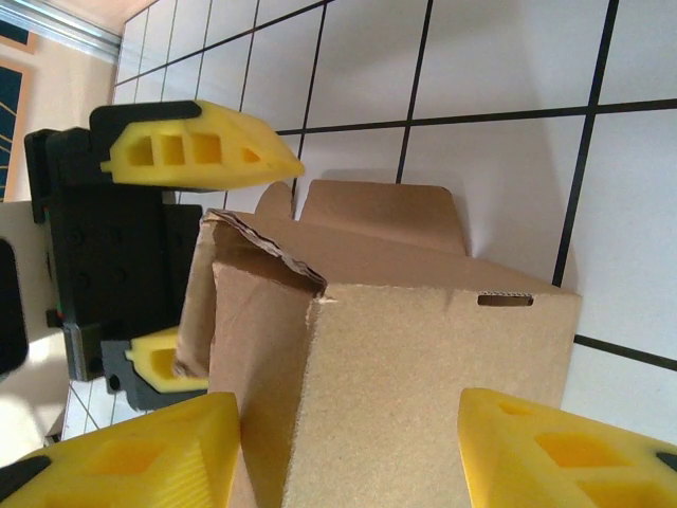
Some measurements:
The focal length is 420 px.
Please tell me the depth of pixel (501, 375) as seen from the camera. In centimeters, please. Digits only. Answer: 13.1
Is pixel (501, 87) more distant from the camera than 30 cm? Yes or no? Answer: no
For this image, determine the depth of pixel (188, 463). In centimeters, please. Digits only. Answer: 6.7
